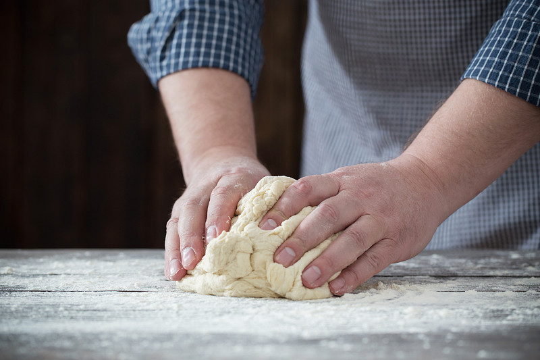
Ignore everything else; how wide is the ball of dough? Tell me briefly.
Maybe 0.150 m.
